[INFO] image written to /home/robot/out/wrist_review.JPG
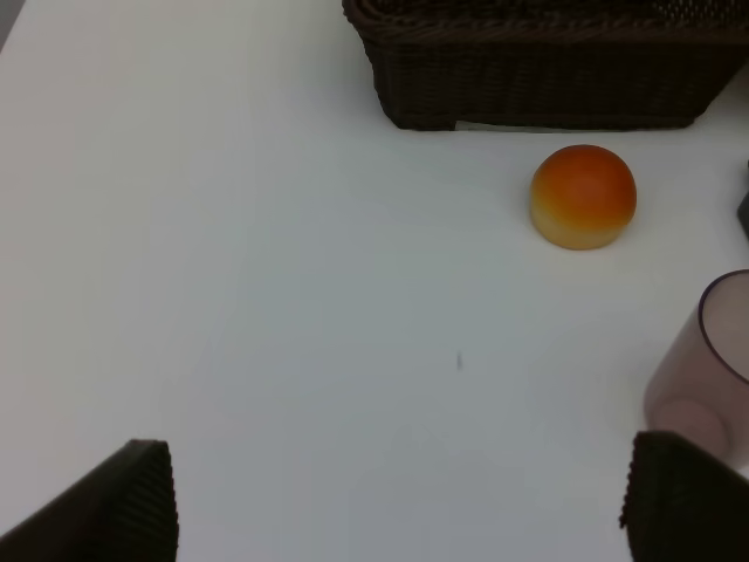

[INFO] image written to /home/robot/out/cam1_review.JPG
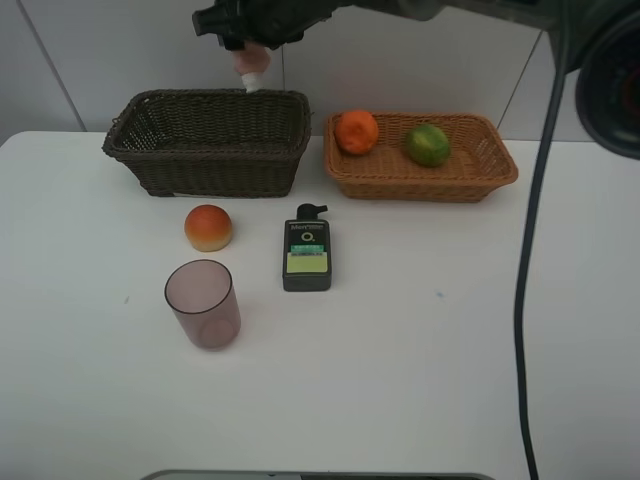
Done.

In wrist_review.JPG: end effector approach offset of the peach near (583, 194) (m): 0.324
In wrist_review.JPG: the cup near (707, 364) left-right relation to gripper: right
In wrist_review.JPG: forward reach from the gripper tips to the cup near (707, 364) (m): 0.169
